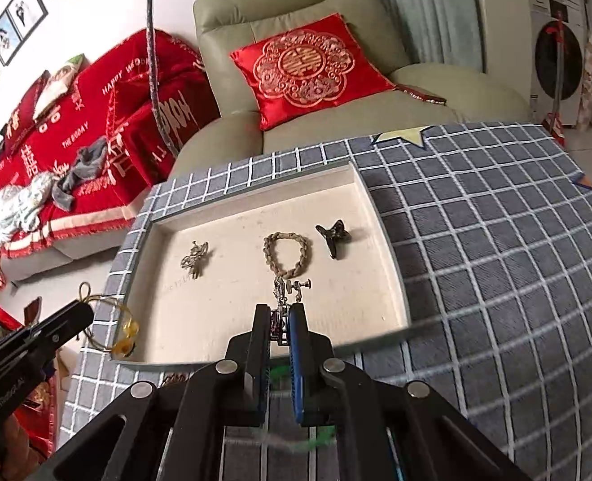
### Relative to the camera, is the spot at (340, 305) nearer than the spot at (336, 35)? Reply YES or NO.
YES

### What is the Euclidean distance between the spot at (354, 37) and the spot at (336, 35)? Give it in millimeters.
110 mm

### What's the distance from my viewpoint to the spot at (215, 228)? Give it in millimeters.
350 mm

### closer to camera: the spot at (354, 37) or the spot at (458, 49)?
The spot at (458, 49)

### How much is the distance from the spot at (340, 305) to the spot at (449, 347)? Give it in millimeters.
104 mm

### How far is the spot at (449, 347) from me, looking through this camera? Give it in millimeters.
186 mm

